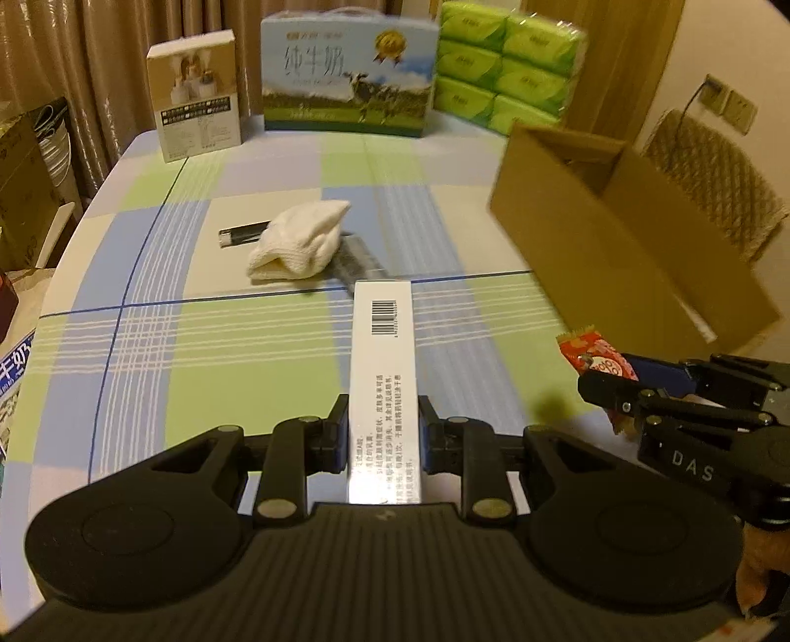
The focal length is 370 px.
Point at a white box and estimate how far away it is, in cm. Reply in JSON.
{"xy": [385, 471], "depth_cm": 12.0}
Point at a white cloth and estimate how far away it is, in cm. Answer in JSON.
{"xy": [300, 239], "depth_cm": 32.1}
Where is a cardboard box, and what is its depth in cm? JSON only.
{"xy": [623, 255], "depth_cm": 25.7}
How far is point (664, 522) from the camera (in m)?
0.045
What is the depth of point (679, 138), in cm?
62.5
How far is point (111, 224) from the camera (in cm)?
38.6
